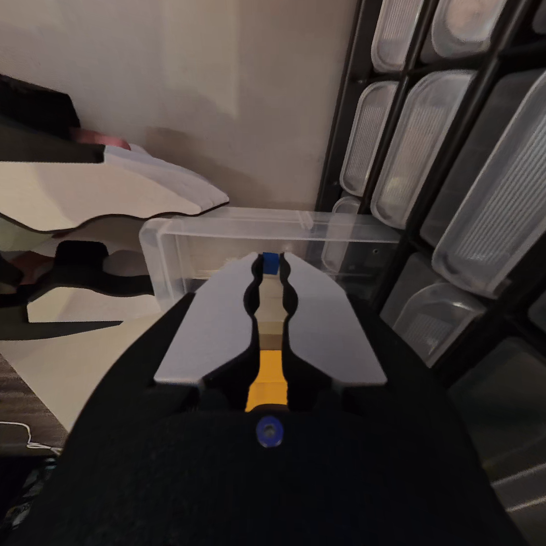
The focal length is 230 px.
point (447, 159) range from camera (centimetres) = 8.2
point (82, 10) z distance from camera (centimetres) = 12.7
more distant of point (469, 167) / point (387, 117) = point (387, 117)
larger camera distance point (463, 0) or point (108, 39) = point (108, 39)
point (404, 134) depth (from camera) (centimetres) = 9.0
